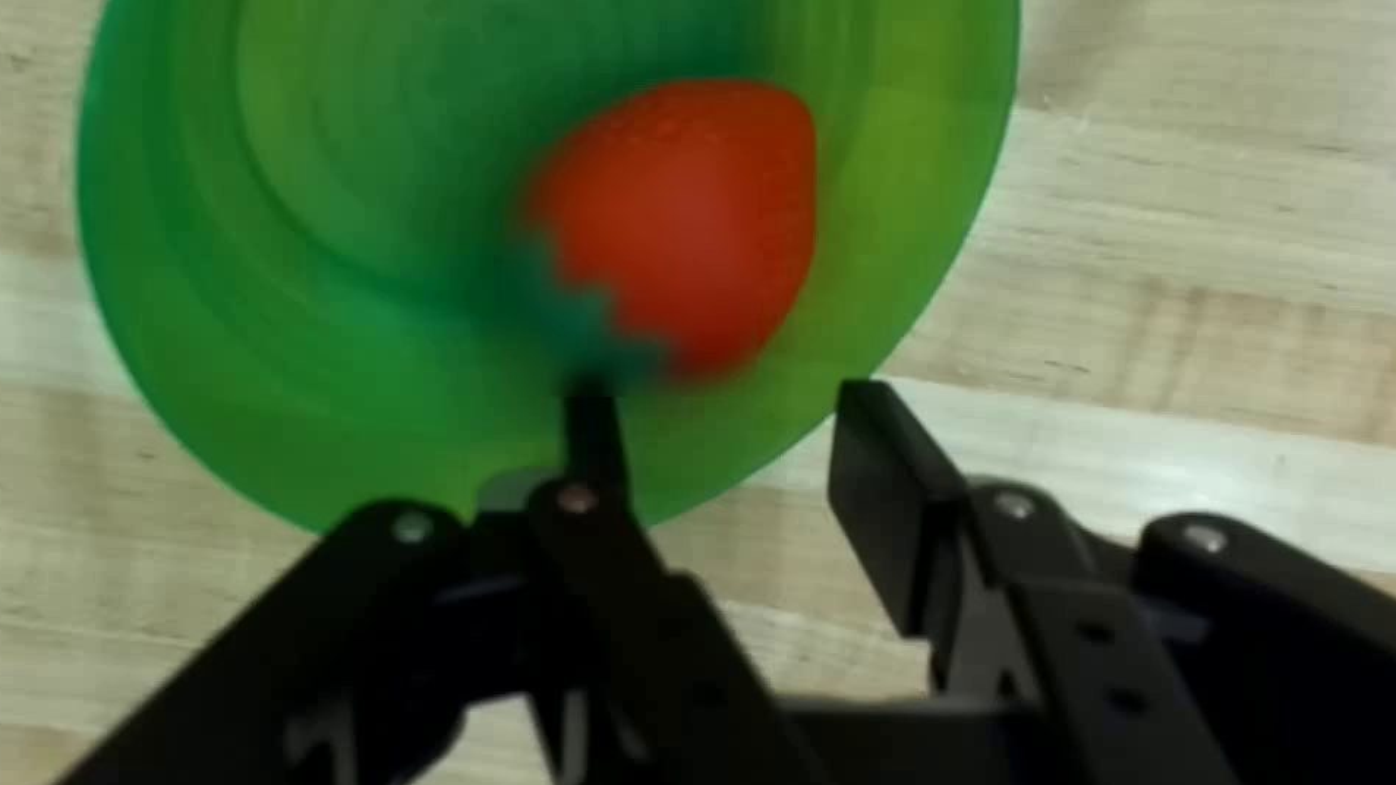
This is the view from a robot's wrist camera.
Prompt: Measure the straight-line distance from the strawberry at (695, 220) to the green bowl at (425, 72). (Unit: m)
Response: The straight-line distance between the strawberry and the green bowl is 0.06 m.

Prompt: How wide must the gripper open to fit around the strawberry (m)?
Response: Edge to edge, the strawberry spans 0.04 m.

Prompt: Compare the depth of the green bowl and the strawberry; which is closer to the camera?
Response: Comparing the green bowl and the strawberry, the smaller distance from the camera belongs to the strawberry.

